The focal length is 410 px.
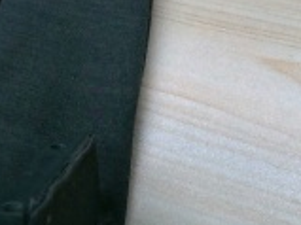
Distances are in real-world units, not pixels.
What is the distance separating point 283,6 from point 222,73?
36mm

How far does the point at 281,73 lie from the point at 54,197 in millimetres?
83

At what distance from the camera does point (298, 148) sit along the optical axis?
11.0 centimetres

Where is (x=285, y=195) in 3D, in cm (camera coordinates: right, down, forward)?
(3.5, 2.2, 10.3)

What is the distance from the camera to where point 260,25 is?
137 mm

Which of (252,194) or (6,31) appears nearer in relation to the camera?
(252,194)

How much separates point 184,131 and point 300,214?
0.039 m

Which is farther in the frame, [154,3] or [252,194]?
[154,3]

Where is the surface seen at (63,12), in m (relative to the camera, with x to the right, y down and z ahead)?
(-0.028, -0.033, 0.144)

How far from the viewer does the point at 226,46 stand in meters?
0.134

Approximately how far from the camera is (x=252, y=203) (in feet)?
0.339

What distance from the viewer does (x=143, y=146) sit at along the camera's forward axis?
118 millimetres

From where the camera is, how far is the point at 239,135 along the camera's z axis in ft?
0.378

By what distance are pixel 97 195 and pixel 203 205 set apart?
0.029 meters

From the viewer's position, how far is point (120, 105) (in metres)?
0.122

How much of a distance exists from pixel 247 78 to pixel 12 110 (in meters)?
0.070

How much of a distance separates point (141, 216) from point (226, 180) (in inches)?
0.96

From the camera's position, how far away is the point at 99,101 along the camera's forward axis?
0.406ft

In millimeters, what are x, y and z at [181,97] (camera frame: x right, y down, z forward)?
(10, -4, 125)

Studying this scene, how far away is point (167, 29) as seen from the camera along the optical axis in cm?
14.1

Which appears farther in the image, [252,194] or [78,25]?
[78,25]
